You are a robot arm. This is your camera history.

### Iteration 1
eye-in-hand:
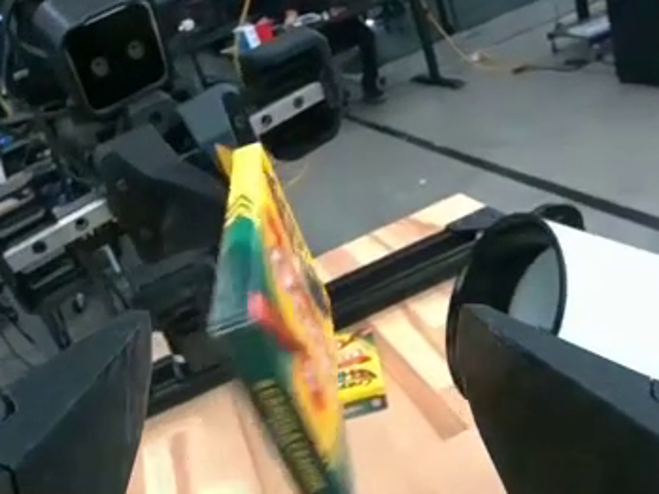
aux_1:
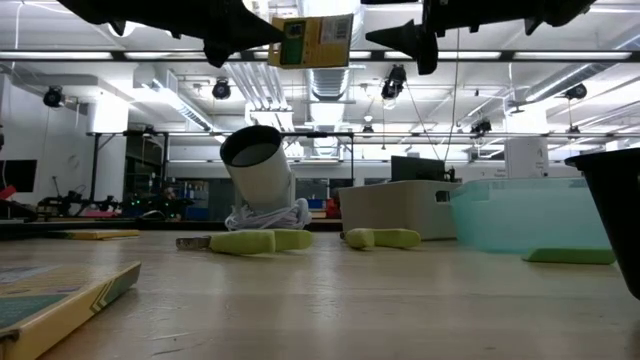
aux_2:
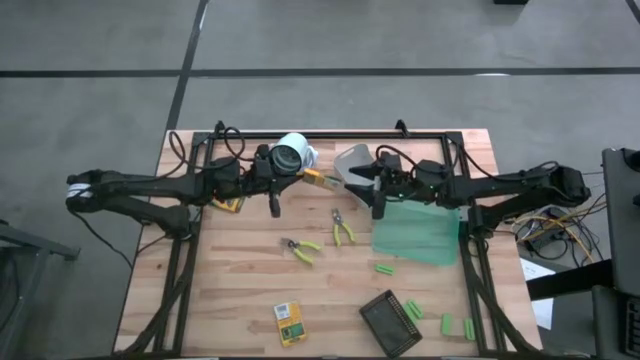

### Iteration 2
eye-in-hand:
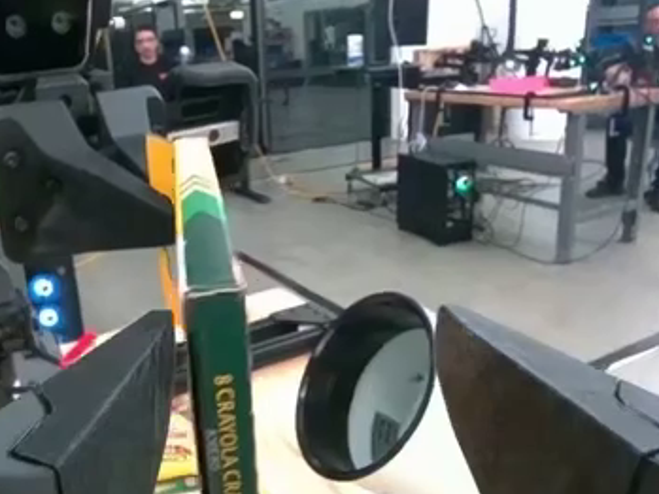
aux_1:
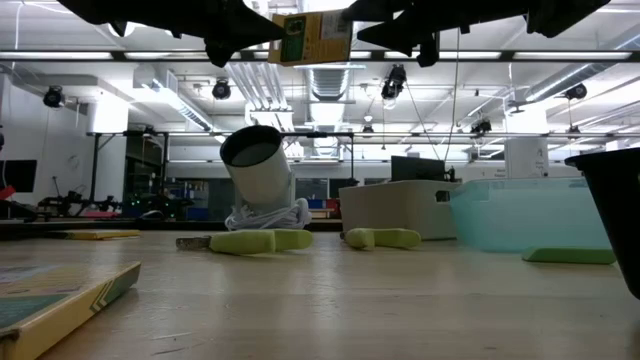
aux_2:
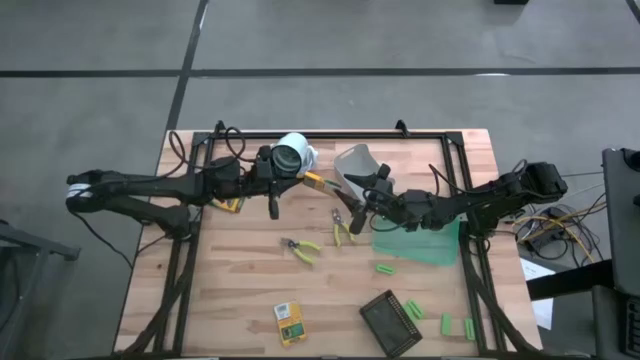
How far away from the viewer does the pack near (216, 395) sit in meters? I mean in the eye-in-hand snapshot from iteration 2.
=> 0.093 m
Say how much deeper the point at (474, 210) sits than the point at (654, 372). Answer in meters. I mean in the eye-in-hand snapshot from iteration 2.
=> 1.421 m
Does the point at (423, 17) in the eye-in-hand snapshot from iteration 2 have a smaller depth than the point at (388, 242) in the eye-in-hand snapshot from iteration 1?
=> No
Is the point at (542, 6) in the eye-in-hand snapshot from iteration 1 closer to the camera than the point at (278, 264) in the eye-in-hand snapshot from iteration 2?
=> No
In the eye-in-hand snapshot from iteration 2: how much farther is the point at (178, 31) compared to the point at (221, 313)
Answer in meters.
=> 4.602 m
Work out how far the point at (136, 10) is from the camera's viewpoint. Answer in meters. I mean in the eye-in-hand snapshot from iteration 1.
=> 0.258 m
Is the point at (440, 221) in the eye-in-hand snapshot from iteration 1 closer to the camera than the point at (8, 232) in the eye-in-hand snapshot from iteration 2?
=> No
